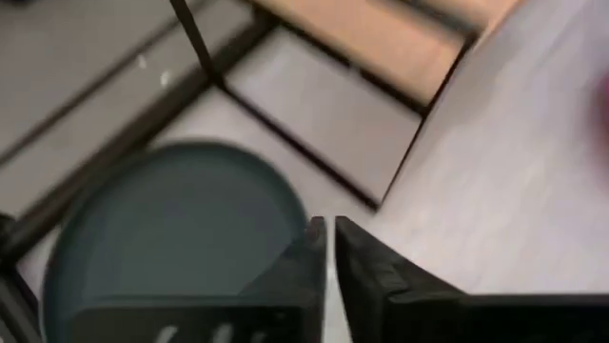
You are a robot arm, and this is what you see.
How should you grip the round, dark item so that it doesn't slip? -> Hold it firmly by the rim and keep it steady as you lift.
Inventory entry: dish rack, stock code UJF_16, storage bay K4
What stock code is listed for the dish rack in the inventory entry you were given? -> The stock code listed for the dish rack is UJF_16.
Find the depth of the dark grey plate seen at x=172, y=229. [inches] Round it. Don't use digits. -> Ten inches.
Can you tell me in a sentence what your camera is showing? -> A blurry view shows a dark grey plate next to a rack with a dark metal frame on a pale surface, with black gripper parts at the bottom edge.
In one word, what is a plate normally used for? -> Eating
